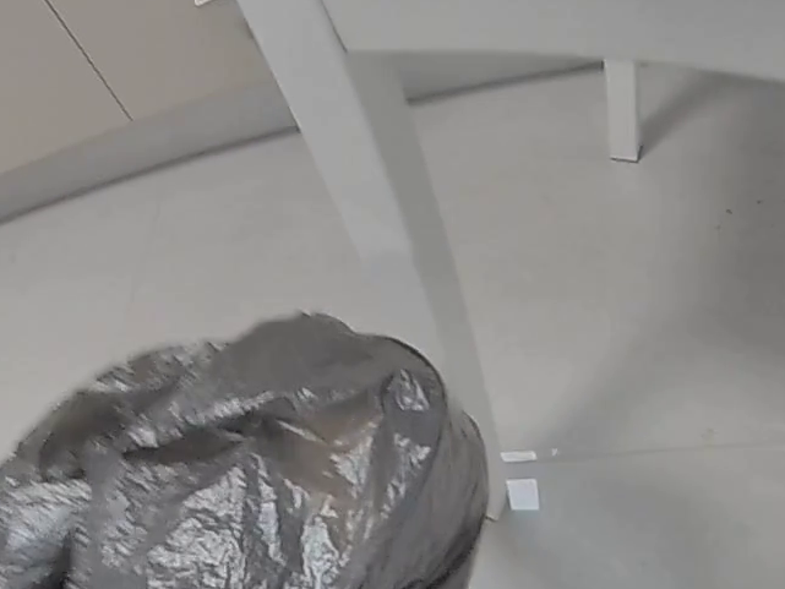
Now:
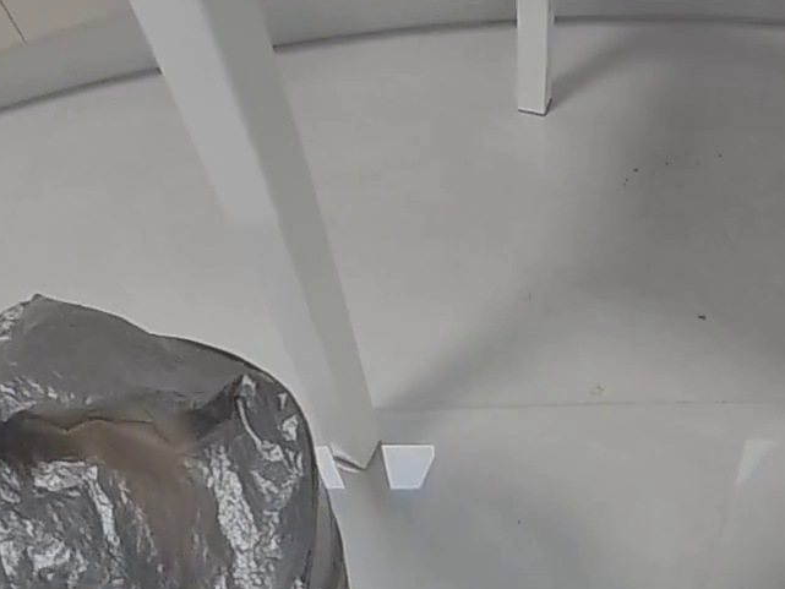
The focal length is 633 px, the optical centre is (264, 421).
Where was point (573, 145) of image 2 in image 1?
[668, 189]
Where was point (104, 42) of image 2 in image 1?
[207, 118]
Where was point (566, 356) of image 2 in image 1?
[676, 401]
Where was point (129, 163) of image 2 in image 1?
[243, 231]
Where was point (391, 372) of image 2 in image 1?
[519, 425]
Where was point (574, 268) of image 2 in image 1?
[678, 314]
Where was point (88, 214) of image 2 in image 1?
[210, 283]
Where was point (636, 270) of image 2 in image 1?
[736, 311]
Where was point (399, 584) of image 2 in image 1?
out of view
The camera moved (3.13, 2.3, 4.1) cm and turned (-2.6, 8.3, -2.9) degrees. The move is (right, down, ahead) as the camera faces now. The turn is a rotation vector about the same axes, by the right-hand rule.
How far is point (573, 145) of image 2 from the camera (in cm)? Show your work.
Match in image 1: (668, 189)
Lens distortion: too large to triangulate
Depth by eye ≈ 48.2 cm
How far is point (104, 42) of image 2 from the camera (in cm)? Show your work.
Match in image 1: (207, 118)
Lens distortion: too large to triangulate
Depth by eye ≈ 64.5 cm
